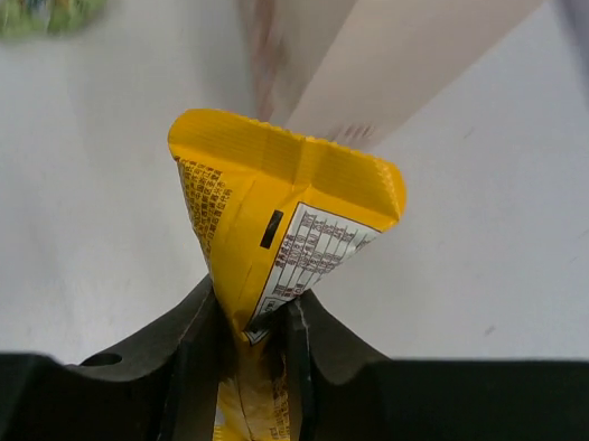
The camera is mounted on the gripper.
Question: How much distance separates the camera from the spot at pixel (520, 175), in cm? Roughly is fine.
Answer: About 48 centimetres

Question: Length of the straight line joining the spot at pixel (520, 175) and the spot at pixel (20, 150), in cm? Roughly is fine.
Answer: About 49 centimetres

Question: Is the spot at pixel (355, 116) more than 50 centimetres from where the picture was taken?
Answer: No

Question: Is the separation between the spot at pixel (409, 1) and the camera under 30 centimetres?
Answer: Yes

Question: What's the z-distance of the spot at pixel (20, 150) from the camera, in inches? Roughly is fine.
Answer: About 14 inches

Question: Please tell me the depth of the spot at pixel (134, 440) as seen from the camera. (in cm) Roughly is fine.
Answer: About 6 centimetres

